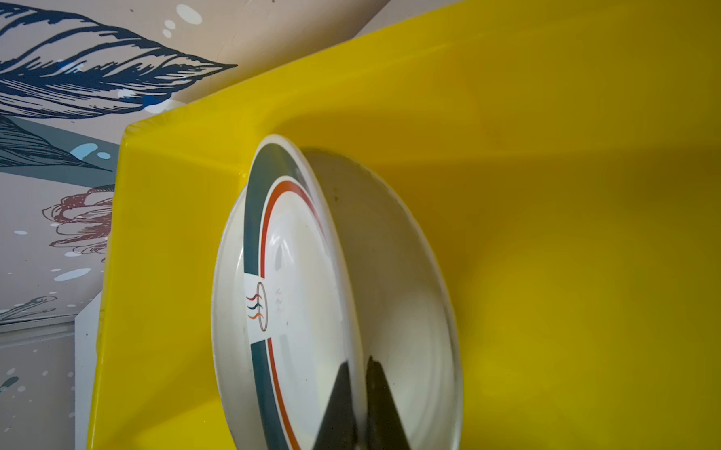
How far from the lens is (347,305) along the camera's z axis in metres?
0.078

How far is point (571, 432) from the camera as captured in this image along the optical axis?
124 mm

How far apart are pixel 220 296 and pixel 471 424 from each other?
0.183 m

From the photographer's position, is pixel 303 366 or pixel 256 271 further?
pixel 256 271

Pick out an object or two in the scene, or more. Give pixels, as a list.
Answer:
- pale plate (403, 275)

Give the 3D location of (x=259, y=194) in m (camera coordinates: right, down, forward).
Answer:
(-0.067, -0.019, 0.182)

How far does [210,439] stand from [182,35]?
30.1cm

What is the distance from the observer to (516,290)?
138 millimetres

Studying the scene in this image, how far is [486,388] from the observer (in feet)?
0.472

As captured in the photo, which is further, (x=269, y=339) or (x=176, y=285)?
(x=176, y=285)

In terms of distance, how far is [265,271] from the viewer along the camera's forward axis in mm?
196

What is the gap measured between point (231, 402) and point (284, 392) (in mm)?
42

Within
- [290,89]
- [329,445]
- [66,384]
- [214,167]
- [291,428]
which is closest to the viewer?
[329,445]

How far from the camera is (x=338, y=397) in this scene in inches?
2.98

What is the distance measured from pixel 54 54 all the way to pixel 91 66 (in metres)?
0.018

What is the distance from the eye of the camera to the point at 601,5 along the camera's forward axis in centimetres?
5.6

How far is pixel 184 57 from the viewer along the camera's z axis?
21.5 centimetres

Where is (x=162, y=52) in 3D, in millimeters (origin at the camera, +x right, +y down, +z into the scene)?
(-152, -124, 207)
